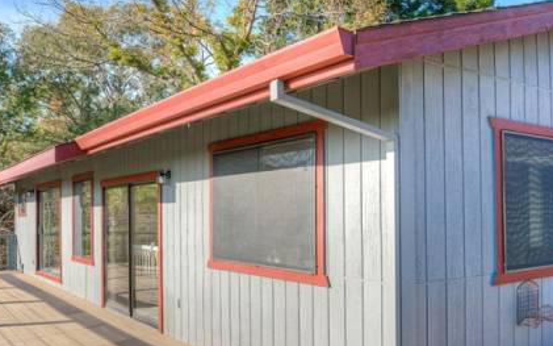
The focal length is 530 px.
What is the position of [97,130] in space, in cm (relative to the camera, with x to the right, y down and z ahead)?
(-180, -41, 573)

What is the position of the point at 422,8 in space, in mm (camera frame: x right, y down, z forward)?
(5052, -5602, 18088)

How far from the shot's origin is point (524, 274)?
362 centimetres

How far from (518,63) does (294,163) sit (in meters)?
1.82

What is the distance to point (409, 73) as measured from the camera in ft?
10.1

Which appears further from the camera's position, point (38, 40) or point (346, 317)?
point (38, 40)

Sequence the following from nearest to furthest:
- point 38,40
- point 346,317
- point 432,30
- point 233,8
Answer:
point 432,30 → point 346,317 → point 233,8 → point 38,40

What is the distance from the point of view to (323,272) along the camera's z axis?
3.51m

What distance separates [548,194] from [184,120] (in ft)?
9.21

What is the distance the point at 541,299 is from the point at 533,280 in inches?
7.2

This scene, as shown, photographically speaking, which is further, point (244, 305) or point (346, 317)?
point (244, 305)

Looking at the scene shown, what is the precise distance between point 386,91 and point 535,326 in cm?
215

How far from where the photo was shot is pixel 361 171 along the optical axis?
3232 mm

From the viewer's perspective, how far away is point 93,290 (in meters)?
7.92

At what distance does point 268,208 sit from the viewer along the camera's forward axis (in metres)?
4.14

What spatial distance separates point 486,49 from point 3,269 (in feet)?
44.0

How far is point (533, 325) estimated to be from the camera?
12.0 feet

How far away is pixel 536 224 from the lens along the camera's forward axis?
3778 millimetres

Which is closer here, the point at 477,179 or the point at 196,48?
the point at 477,179

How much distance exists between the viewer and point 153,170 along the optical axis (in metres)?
6.27

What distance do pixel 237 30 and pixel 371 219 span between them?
1056 cm

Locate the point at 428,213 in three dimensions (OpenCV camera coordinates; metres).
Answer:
(0.93, 0.25, 3.12)

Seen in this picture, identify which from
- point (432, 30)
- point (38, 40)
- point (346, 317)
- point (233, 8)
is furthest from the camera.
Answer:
point (38, 40)
